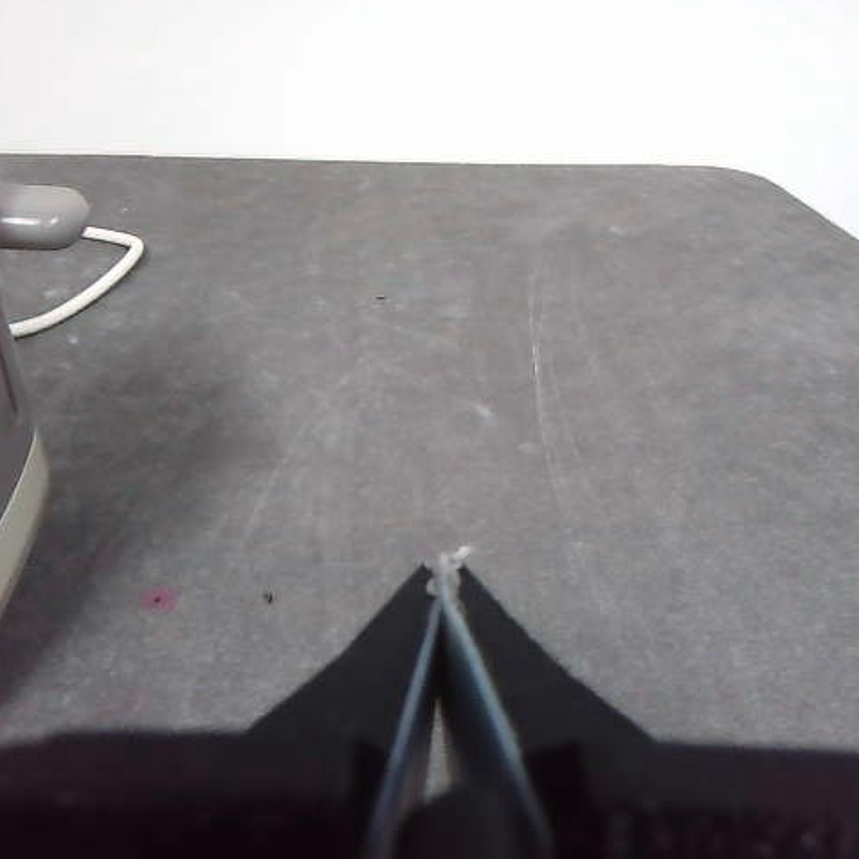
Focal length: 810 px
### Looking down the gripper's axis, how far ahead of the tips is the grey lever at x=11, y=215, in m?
0.112 m

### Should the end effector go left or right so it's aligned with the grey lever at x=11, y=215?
left

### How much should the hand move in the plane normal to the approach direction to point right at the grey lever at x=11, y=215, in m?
left 0.120 m; up 0.045 m

